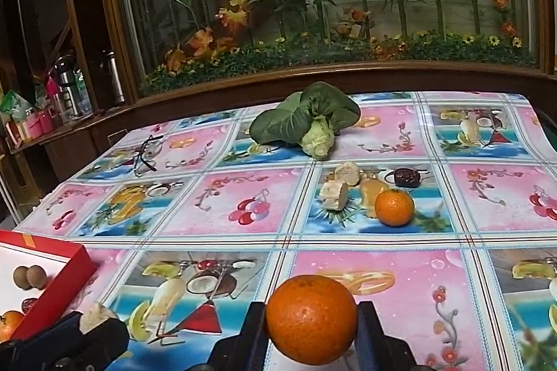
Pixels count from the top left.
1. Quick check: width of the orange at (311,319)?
1.2 in.
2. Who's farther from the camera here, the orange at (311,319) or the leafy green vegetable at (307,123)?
The leafy green vegetable.
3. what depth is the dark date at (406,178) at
11.6 in.
